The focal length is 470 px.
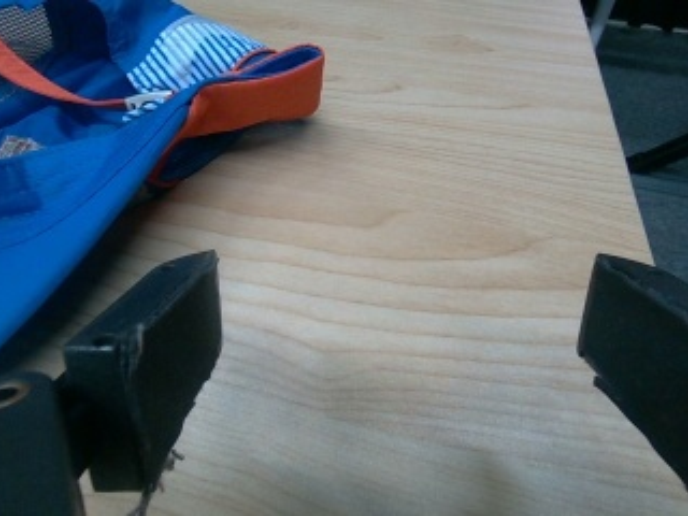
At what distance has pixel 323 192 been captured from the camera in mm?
183

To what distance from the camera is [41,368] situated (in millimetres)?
130

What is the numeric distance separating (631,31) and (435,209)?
215.0 cm

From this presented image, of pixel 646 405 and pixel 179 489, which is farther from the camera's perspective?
pixel 179 489

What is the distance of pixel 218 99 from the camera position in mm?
174

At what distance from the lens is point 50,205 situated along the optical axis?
16.0cm

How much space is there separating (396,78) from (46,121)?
0.165 m

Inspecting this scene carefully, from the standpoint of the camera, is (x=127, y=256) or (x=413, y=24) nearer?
(x=127, y=256)

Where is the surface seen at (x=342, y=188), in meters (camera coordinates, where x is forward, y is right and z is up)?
(0.185, 0.000, 0.028)

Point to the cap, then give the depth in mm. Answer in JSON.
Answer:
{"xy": [9, 205], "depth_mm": 160}

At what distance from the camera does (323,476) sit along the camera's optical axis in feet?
0.364

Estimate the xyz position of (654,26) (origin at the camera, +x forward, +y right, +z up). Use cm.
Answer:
(177.3, 120.5, 89.6)

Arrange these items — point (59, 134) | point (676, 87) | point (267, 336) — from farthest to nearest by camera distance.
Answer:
point (676, 87), point (59, 134), point (267, 336)

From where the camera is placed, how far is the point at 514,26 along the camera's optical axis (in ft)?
0.982

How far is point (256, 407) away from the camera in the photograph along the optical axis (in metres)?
0.123

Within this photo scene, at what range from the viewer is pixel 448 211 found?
0.578 ft

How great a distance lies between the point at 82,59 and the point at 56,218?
0.102 m
